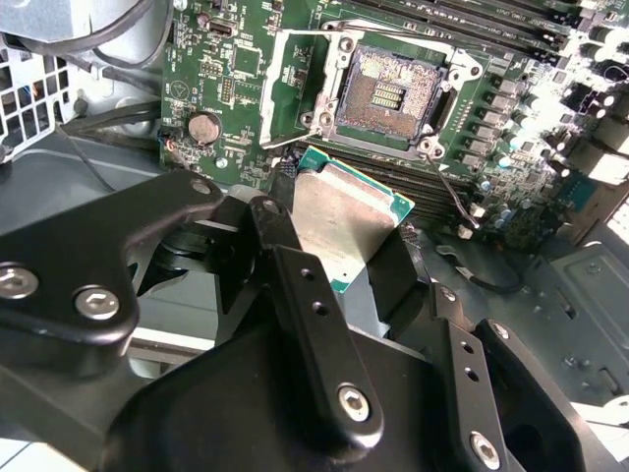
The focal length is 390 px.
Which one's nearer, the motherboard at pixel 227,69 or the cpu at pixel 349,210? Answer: The cpu
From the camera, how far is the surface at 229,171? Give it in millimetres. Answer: 285mm
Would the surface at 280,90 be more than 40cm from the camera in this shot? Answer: No
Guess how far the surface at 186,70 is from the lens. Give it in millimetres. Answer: 245mm
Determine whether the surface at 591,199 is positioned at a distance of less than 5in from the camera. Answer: No
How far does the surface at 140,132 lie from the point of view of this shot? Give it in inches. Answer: 11.2in
